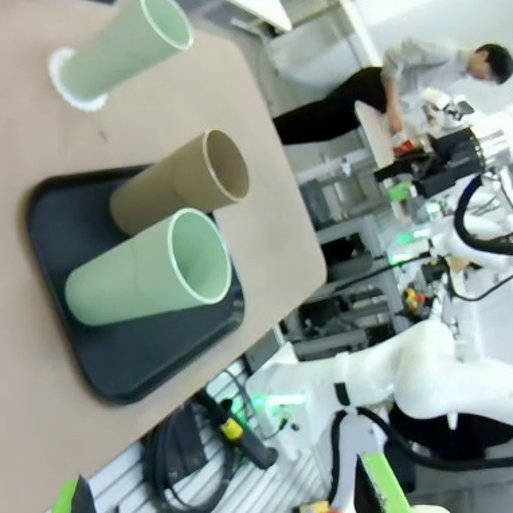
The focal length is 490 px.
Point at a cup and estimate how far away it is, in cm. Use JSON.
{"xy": [202, 177], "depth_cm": 49.8}
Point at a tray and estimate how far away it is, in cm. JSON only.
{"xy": [126, 359], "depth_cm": 54.9}
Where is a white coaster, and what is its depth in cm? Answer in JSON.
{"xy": [61, 57], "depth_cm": 57.4}
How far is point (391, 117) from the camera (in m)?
2.23
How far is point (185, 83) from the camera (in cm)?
80.6
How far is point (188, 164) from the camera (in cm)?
50.1
